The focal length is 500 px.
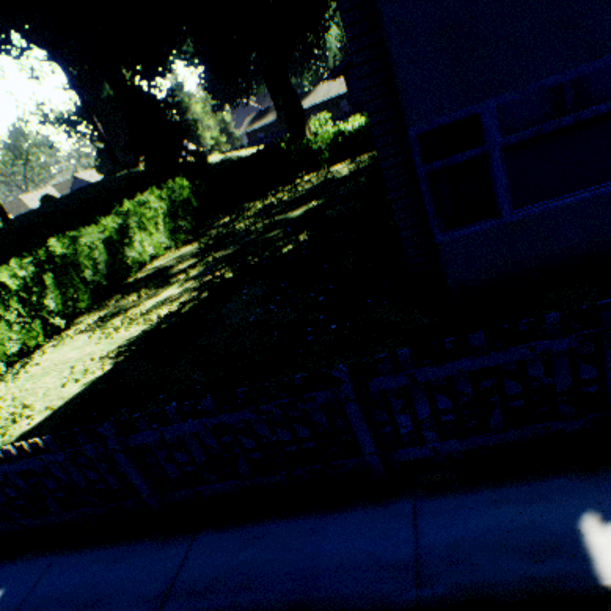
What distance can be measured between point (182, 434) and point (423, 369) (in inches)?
95.1

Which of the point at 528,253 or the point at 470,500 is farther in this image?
the point at 528,253

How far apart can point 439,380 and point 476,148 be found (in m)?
4.02

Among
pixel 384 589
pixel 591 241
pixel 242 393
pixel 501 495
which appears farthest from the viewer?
pixel 591 241

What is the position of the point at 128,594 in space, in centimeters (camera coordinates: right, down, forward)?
(-163, 266, 435)

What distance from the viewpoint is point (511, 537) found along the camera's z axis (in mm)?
3454

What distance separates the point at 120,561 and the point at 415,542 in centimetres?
303

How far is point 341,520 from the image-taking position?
4238 mm

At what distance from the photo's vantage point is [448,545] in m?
3.59

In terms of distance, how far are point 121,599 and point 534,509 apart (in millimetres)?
3689

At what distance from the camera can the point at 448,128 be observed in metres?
7.27

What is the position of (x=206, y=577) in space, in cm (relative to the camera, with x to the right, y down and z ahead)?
(-88, 242, 419)

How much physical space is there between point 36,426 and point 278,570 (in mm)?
7304

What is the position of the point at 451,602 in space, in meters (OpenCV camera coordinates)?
(1.00, 2.04, 3.15)

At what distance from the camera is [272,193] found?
1159 inches

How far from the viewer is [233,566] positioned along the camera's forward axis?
4.20 m

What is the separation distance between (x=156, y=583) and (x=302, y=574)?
58.1 inches

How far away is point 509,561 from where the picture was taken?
3.28 metres

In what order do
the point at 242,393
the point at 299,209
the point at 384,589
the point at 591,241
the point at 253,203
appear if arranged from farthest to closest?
the point at 253,203 → the point at 299,209 → the point at 591,241 → the point at 242,393 → the point at 384,589

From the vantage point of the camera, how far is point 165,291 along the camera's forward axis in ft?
53.3

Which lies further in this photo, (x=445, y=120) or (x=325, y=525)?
(x=445, y=120)

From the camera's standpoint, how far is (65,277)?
17.4m
